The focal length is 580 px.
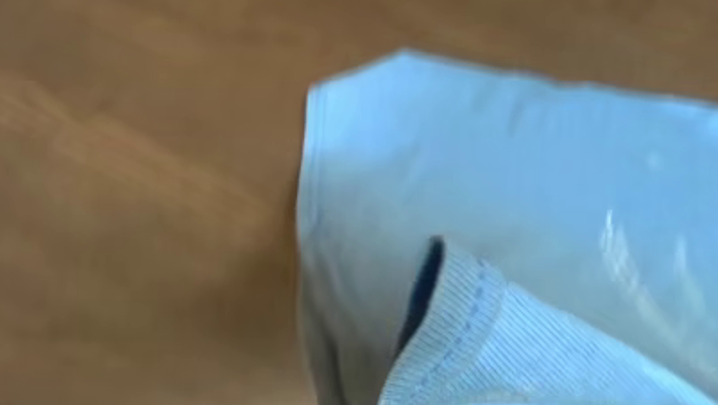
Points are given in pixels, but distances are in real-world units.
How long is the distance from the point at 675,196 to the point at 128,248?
455mm

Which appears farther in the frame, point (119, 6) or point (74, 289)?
point (119, 6)

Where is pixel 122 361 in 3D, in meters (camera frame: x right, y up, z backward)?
(-0.183, -0.124, -0.455)

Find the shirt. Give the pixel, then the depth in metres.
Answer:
(622, 267), 0.465 metres

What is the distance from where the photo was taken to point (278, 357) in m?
0.458

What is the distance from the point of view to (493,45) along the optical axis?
0.509 m

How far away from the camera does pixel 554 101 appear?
49.9cm

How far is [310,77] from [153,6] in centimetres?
14.6

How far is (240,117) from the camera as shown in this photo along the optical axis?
49.2cm

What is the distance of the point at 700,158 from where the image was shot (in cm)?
49.0

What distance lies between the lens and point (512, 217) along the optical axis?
474 mm

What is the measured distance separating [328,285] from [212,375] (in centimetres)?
11.4

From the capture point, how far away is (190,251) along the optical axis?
1.547ft

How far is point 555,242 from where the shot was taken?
0.469 m

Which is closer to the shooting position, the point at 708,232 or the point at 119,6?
the point at 708,232

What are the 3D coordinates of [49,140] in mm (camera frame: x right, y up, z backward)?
(-250, 49, -485)

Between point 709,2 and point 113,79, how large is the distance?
53.0cm
